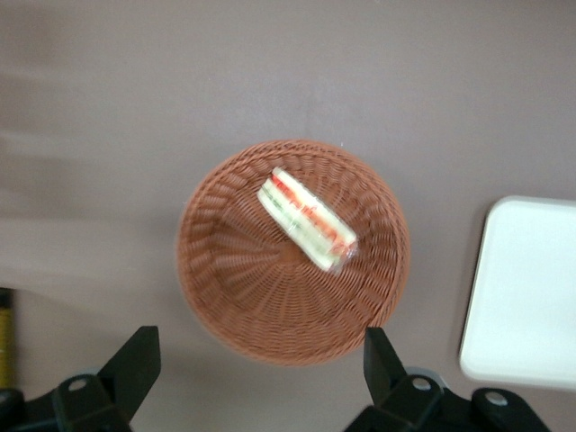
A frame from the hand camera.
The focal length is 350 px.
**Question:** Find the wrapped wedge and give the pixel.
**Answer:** 308,221

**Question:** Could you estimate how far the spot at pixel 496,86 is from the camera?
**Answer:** 45.4 centimetres.

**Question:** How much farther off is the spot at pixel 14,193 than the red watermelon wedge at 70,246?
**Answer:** Not visible.

